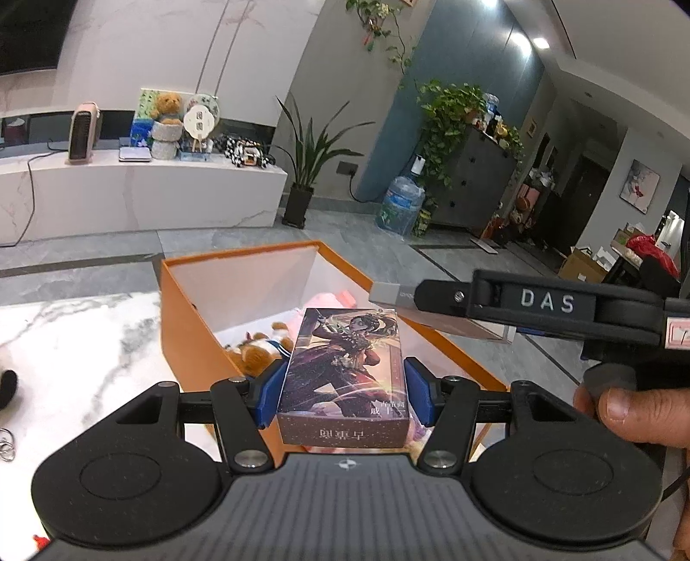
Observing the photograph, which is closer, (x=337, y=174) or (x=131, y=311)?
(x=131, y=311)

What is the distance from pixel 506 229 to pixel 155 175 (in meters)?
3.893

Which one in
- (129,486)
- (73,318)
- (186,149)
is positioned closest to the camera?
(129,486)

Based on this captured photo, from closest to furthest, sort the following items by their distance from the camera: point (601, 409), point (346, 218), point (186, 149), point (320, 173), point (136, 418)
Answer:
point (136, 418), point (601, 409), point (186, 149), point (320, 173), point (346, 218)

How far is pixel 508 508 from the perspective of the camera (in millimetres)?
45

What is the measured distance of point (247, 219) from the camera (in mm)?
1516

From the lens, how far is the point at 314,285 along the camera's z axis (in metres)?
0.433

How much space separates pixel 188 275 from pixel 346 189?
201.6 centimetres

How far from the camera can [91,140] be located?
0.848 meters

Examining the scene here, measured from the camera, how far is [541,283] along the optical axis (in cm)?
10.0

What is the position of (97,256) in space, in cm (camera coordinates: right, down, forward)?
(-94.3, -12.3, 94.8)

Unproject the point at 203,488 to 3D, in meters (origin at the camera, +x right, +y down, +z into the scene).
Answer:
(-0.028, 0.039, 0.049)

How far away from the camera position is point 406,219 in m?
2.154

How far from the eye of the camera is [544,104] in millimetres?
3062

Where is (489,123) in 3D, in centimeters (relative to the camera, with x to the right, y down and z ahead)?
(130.6, -150.8, 245.4)

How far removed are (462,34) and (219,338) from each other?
2.663 m

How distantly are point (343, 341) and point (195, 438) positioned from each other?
19.7 centimetres

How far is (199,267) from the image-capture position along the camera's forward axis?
29.1 cm

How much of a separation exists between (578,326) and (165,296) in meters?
0.303

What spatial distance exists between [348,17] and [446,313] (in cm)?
192.7

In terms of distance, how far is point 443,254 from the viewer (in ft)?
7.458

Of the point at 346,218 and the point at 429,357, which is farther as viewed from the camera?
the point at 346,218

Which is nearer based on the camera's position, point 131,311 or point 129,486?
point 129,486
